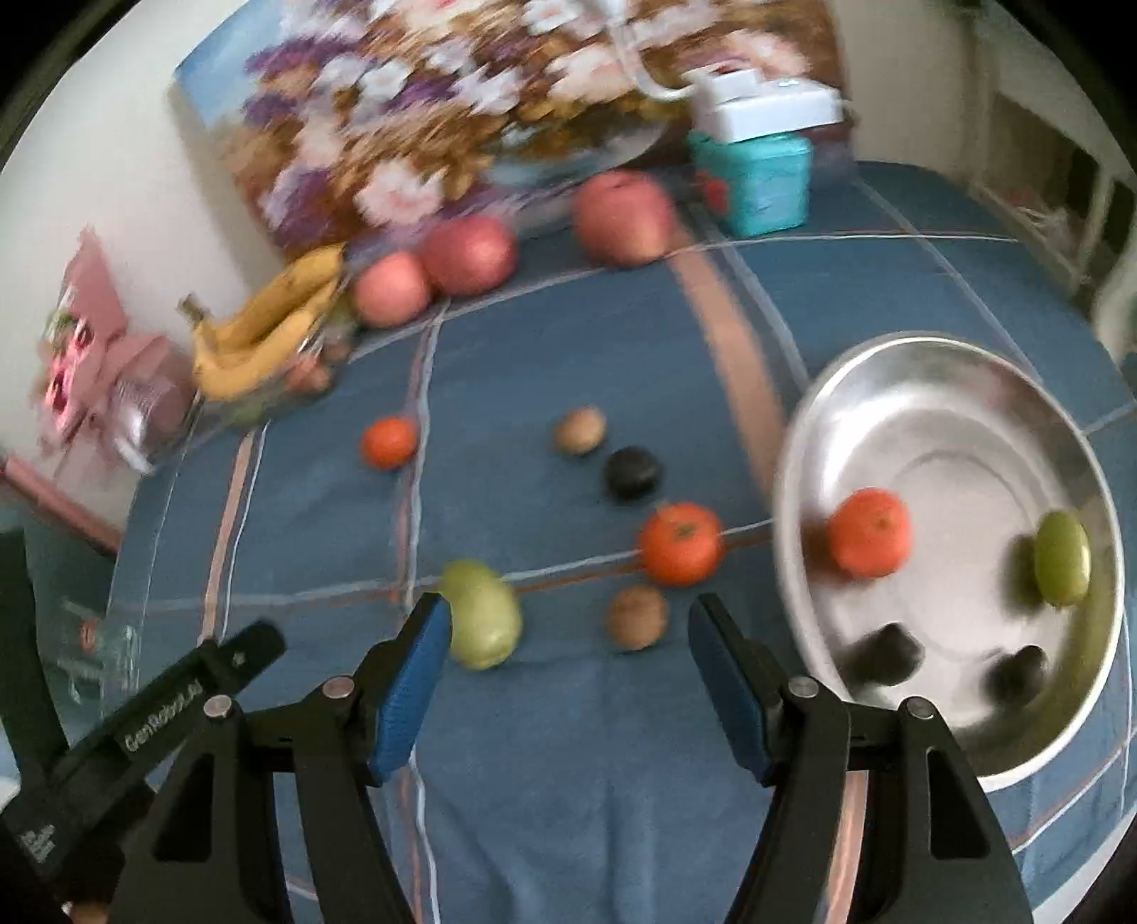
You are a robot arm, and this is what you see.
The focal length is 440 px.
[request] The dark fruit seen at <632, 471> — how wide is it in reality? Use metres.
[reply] 0.030 metres.
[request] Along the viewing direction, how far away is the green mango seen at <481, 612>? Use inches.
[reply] 6.9 inches.
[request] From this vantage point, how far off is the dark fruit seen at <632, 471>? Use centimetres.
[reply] 20.3 centimetres.
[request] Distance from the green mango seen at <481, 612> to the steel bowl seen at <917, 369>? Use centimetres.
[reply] 25.7 centimetres.
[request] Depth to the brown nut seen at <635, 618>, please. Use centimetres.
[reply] 16.7 centimetres.
